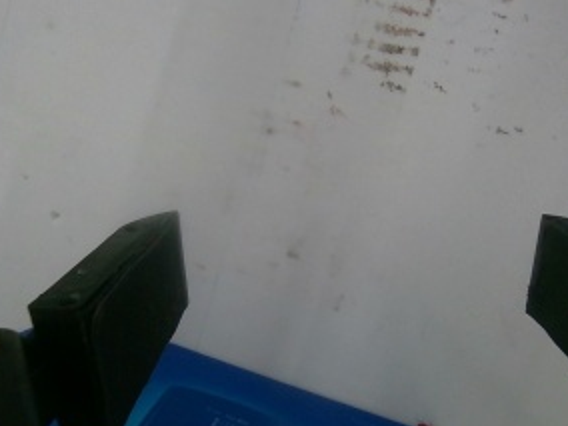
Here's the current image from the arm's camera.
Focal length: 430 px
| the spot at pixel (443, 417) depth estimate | 25.4 cm |
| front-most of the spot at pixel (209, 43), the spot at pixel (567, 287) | The spot at pixel (567, 287) |
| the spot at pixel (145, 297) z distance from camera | 7.8 cm |
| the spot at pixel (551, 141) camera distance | 23.6 cm |
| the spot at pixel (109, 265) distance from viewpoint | 7.3 cm |
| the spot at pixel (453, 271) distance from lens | 24.8 cm |
